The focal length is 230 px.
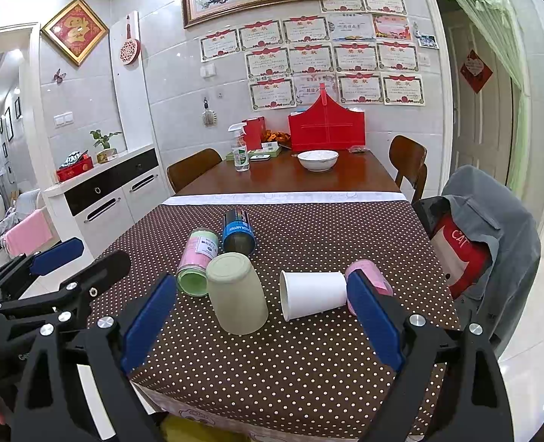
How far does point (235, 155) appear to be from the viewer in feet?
3.295

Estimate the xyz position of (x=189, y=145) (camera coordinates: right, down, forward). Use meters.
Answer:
(-0.595, -0.546, 1.558)

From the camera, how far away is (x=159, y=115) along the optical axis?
4.844 feet

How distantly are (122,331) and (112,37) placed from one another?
2244 millimetres

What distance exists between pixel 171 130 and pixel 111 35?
111.7 cm

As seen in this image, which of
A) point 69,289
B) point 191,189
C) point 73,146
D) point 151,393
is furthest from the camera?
point 73,146

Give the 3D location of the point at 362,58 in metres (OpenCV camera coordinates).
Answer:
(0.548, -0.941, 1.054)

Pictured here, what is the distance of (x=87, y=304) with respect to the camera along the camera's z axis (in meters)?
0.093

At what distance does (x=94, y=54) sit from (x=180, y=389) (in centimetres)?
212.8

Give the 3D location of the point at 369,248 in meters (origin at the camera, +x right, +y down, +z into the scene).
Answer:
(0.196, 0.057, 0.445)

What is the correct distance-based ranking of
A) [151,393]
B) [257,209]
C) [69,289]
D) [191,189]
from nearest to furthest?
[69,289] < [151,393] < [257,209] < [191,189]

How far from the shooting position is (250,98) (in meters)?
1.321

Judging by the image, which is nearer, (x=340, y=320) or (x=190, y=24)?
(x=340, y=320)

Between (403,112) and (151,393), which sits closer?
(151,393)

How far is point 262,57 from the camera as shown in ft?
3.839

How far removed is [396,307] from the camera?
0.083 meters

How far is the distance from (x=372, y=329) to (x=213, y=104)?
158.2cm

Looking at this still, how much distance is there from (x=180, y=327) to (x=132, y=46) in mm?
1886

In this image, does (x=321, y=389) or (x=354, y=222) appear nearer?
(x=321, y=389)

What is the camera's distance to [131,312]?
0.076 metres

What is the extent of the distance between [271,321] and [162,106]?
1.684 metres

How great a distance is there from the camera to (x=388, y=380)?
0.211m

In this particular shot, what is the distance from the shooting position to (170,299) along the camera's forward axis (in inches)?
4.12
